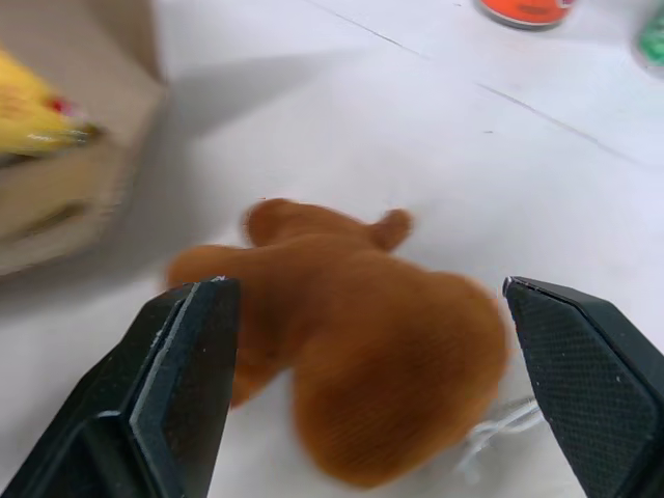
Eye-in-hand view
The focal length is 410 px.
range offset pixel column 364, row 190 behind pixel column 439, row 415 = 9.1 cm.
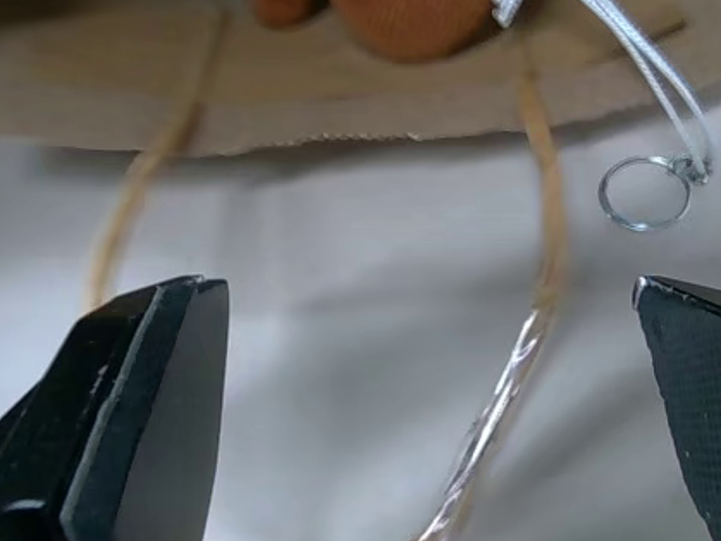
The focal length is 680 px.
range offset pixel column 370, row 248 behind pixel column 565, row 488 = 3.2 cm.
